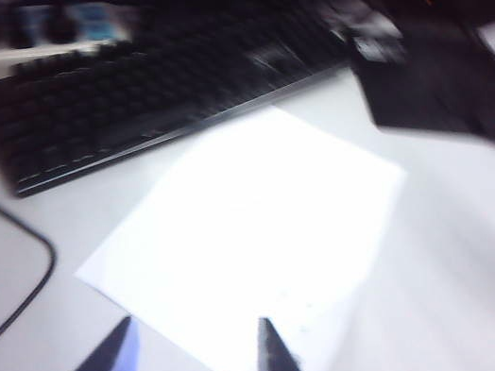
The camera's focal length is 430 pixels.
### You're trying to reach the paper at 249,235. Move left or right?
Right.

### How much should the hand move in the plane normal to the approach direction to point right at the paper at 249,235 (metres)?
Right by 0.017m, down by 0.182m.

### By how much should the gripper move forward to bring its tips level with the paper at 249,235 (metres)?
0.247m.

